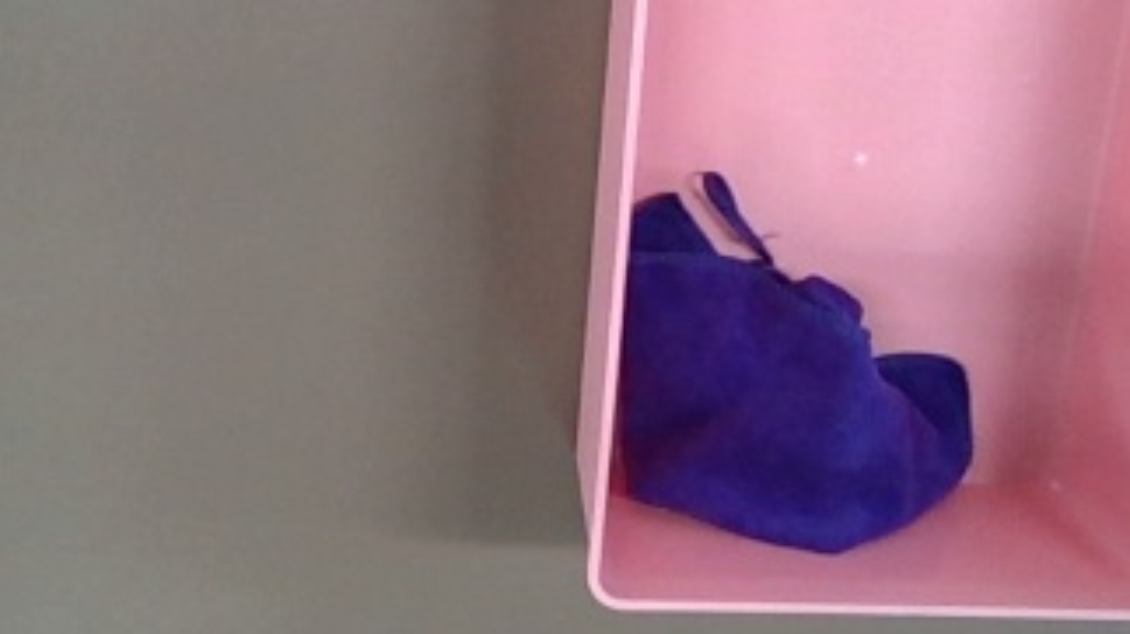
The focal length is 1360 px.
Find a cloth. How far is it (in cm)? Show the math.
Pixel: (792, 418)
Opposite edges: (668, 510), (840, 289)
Apparent span = sqrt((840 - 668)^2 + (510 - 289)^2) = 280 px
Real span: about 12.0 cm
Distance from the camera = focal length * real span / apparent span = 1360 * 12.0 / 280 = 58.3 cm
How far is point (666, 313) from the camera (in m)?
0.577
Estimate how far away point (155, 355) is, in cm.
60.7
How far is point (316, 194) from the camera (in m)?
0.589
